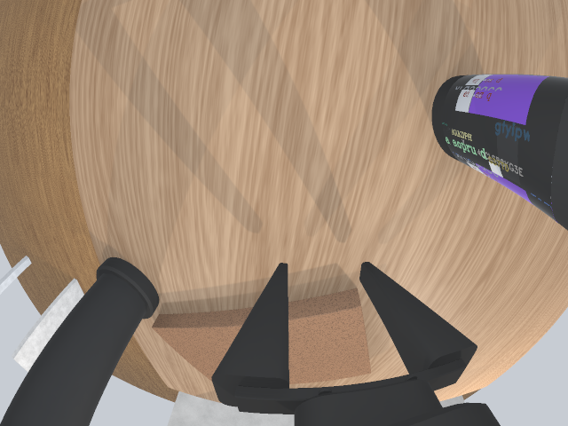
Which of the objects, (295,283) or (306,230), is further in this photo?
(295,283)

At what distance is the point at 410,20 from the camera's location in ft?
0.339

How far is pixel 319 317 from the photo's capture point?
195 millimetres

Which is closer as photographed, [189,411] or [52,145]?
[189,411]

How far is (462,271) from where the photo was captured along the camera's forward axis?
192mm

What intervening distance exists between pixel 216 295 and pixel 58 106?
1578 millimetres

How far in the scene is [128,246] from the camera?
0.209 meters

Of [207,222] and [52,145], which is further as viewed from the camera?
[52,145]

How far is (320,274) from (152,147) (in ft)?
0.591

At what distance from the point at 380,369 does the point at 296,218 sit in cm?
30.7

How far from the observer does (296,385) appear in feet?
1.076

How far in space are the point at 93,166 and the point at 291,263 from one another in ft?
0.700

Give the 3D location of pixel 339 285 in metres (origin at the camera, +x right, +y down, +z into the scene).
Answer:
(0.052, 0.068, 0.207)

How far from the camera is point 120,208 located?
188mm

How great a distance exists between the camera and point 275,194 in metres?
0.171

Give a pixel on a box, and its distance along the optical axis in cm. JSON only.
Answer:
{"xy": [311, 337], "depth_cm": 21.1}

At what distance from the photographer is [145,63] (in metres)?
0.129

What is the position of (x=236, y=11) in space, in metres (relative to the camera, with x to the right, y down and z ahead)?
(-0.032, -0.135, 0.112)
